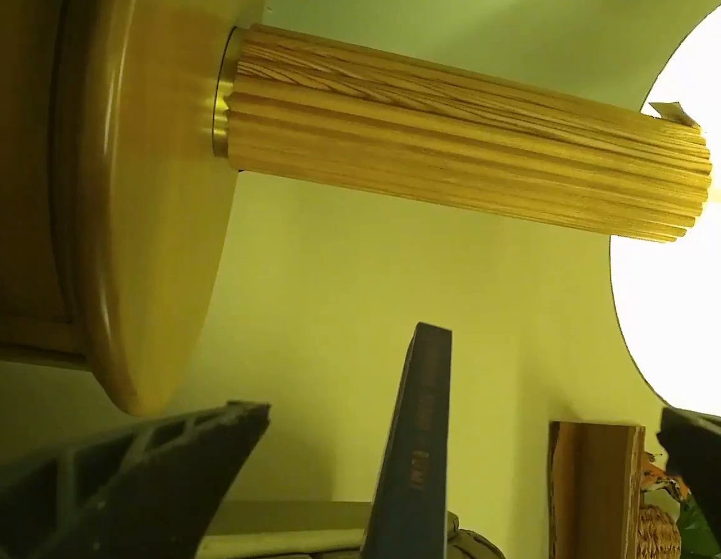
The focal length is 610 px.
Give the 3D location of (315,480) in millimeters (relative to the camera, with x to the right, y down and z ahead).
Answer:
(-95, 402, 1239)

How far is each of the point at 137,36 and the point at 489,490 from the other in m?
1.237

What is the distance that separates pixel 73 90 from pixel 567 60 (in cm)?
88.6

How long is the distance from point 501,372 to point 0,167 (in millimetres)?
1202

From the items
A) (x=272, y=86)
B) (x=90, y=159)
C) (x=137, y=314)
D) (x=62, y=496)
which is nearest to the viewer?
(x=62, y=496)

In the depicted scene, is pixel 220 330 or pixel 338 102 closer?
pixel 338 102

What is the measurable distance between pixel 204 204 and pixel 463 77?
0.232 metres

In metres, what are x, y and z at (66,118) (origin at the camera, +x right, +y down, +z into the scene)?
(-0.123, -0.066, 0.257)

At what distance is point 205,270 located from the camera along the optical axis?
54.2cm

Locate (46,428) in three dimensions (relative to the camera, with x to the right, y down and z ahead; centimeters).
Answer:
(-59.7, 28.1, 118.5)

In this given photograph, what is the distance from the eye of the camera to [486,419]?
52.02 inches

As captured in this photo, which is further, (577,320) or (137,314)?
(577,320)

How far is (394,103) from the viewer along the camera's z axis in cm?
46.7

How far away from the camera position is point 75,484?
0.083m

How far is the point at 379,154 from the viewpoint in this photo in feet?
1.575

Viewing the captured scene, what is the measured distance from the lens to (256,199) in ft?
4.389

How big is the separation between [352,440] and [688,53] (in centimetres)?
95.0

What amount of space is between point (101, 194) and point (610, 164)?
396 millimetres

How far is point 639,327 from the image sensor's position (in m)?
0.721

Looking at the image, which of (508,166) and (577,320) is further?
(577,320)

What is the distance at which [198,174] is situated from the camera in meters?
0.444

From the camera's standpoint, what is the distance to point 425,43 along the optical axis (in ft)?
3.194

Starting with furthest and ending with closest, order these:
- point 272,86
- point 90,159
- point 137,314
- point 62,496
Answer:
point 272,86
point 137,314
point 90,159
point 62,496
